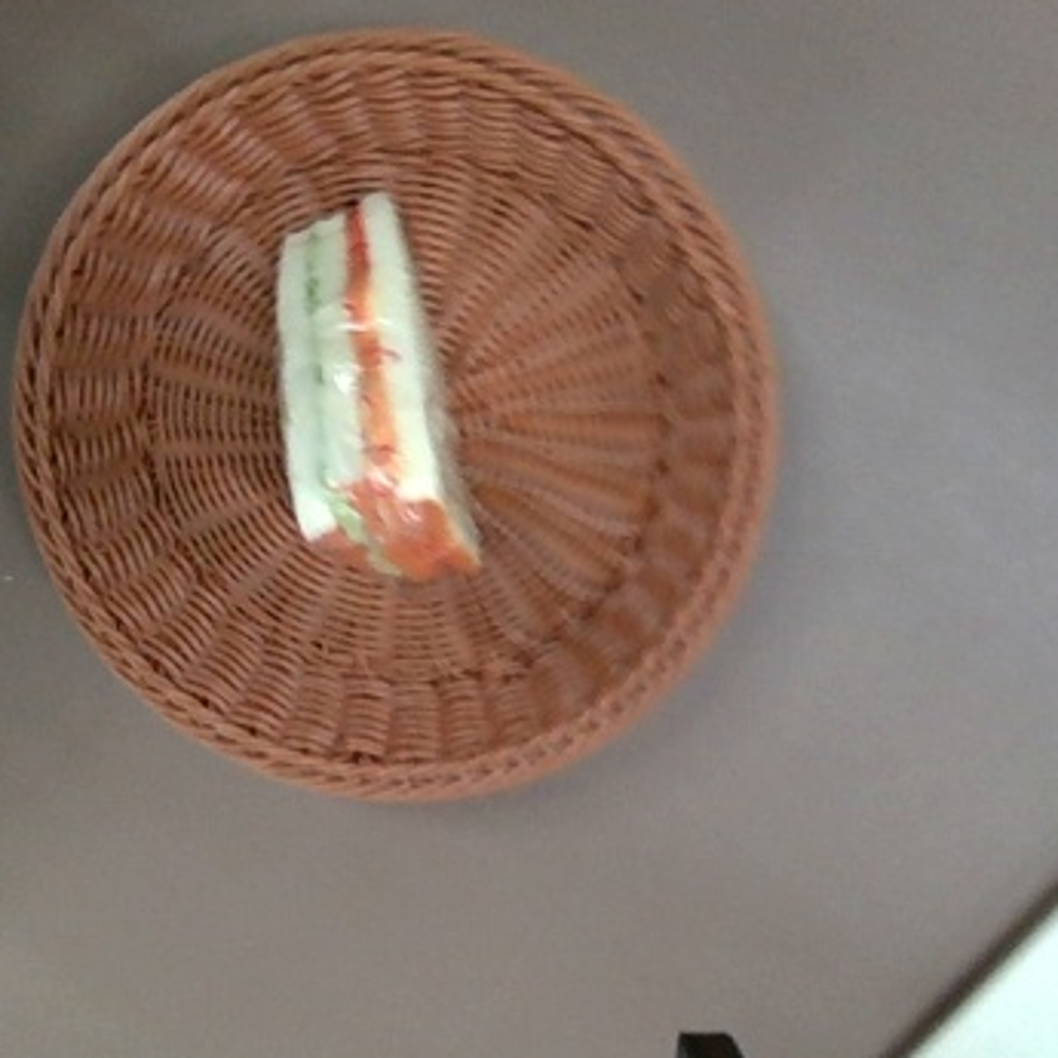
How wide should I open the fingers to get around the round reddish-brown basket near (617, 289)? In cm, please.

29.2 cm

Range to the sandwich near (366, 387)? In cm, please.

40.5 cm

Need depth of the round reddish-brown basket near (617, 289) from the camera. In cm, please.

48.0 cm

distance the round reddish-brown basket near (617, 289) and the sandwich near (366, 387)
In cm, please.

13.0 cm

